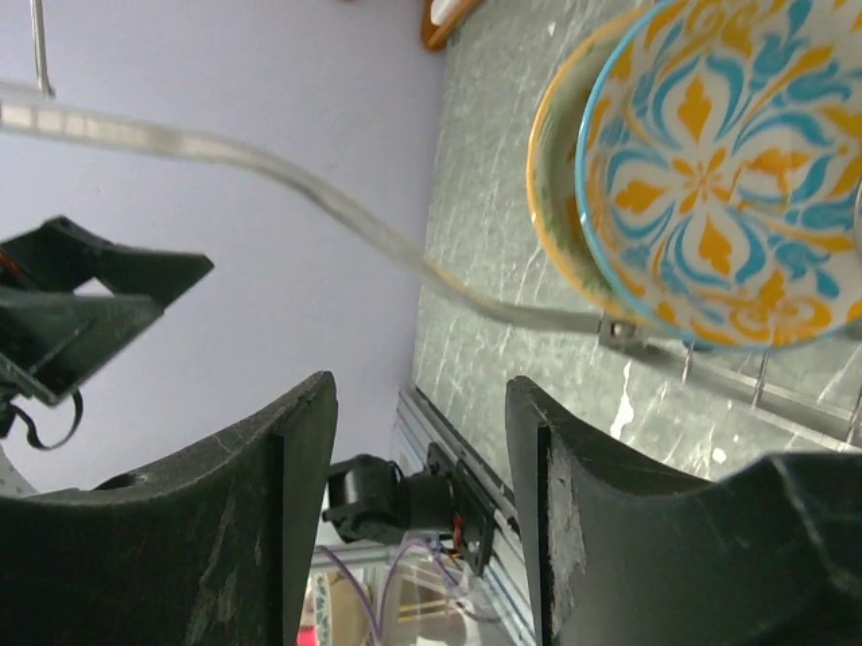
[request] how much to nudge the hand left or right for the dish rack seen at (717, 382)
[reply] Around 155 millimetres to the right.
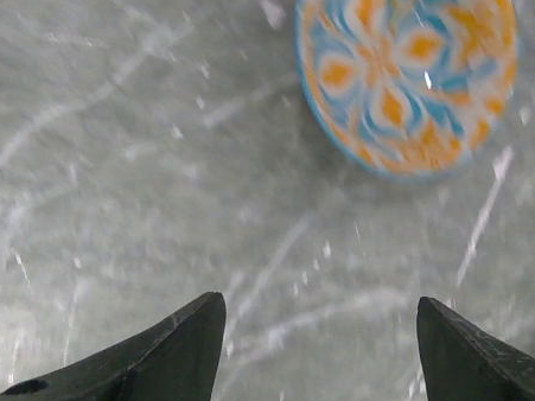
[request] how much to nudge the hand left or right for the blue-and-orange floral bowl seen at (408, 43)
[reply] Around 45 millimetres to the right.
